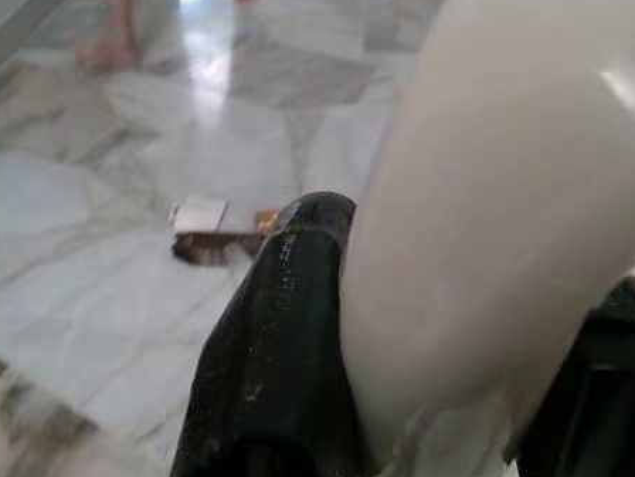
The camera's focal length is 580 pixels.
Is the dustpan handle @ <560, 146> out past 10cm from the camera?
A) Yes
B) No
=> B
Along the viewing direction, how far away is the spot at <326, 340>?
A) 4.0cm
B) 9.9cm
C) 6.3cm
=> C
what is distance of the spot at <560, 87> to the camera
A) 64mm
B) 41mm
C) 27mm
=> A
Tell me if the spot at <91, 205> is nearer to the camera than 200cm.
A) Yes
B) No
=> A
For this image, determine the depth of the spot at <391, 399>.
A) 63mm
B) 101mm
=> A
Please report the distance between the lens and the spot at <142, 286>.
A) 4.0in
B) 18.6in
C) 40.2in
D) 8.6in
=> C
